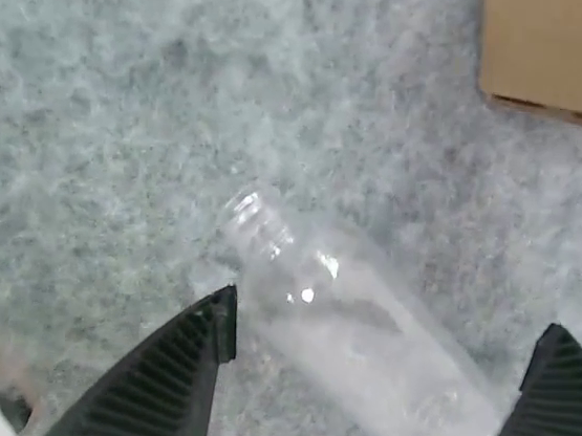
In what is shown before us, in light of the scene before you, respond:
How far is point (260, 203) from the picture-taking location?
0.148 meters

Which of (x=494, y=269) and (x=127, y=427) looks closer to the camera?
(x=127, y=427)

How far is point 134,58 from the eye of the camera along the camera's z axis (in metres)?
0.129

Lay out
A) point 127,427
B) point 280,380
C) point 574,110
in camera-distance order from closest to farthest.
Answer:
point 127,427, point 574,110, point 280,380

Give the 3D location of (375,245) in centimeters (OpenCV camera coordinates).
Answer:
(2.9, 0.9, 16.0)

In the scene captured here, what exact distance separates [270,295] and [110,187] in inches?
2.40

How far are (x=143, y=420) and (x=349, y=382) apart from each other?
0.346 ft

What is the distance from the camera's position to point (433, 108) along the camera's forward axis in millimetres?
149

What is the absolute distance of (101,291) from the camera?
147mm

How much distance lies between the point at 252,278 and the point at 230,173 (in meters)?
0.036

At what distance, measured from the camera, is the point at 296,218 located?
152 mm

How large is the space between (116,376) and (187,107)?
76 millimetres

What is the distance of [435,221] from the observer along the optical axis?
16.1 centimetres

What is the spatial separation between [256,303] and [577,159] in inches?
4.71

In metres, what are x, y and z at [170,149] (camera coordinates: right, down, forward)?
(-0.035, -0.020, 0.138)

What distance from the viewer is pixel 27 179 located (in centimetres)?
13.3

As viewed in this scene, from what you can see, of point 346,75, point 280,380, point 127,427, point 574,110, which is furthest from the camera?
point 280,380

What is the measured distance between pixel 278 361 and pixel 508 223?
0.308 ft

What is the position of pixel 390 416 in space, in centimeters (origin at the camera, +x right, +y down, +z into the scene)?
(3.9, 7.8, 18.4)

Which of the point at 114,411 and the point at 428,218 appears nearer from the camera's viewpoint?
the point at 114,411

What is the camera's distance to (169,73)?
0.132 m

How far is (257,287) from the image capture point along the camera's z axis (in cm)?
15.6

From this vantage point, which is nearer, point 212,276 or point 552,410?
point 552,410
